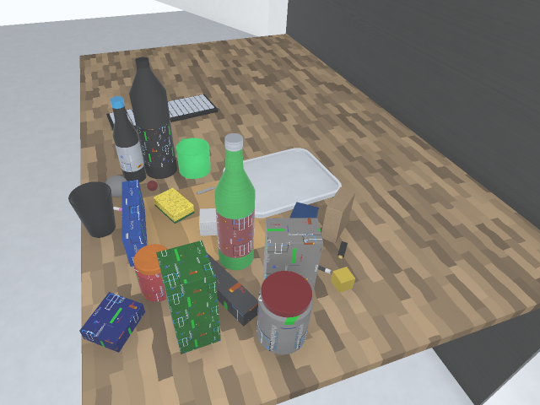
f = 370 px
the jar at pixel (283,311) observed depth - 0.571 m.
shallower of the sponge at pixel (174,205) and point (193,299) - Point (193,299).
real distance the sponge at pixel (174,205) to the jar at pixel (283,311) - 0.436 m.
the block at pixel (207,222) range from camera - 0.830 m.
